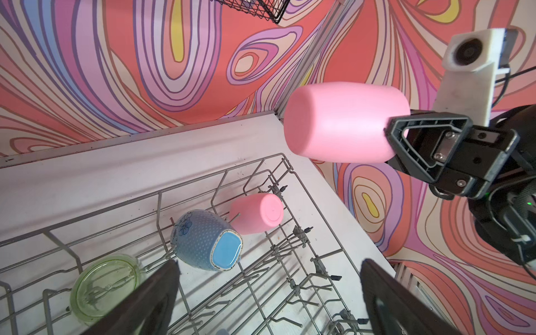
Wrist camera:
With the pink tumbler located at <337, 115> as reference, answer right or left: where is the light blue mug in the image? left
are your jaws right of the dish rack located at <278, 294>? nope
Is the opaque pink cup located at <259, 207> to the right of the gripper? nope
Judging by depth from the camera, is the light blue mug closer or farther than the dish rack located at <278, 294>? closer
